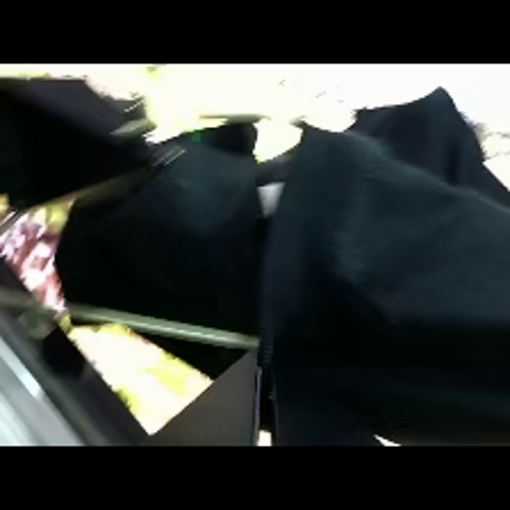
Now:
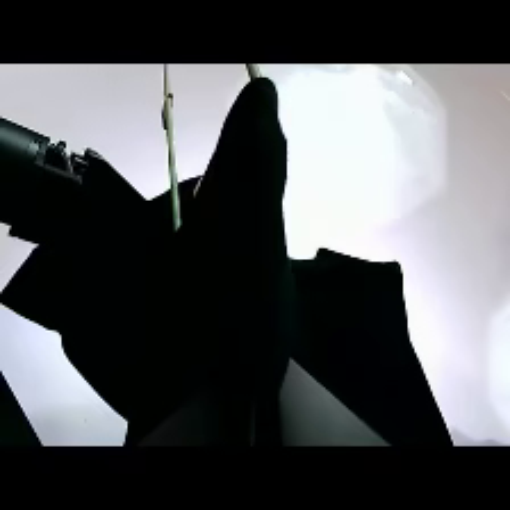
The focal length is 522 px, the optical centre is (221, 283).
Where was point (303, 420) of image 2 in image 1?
on the gripper
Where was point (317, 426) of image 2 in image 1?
on the gripper
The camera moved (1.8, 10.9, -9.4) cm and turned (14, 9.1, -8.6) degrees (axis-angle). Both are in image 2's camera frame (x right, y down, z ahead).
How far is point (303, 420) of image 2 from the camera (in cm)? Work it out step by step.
Same point in image 1: it moves with the camera, so can't triangulate
Estimated depth ≈ 11.3 cm
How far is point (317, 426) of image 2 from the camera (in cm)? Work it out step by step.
Same point in image 1: it moves with the camera, so can't triangulate
Estimated depth ≈ 11.0 cm
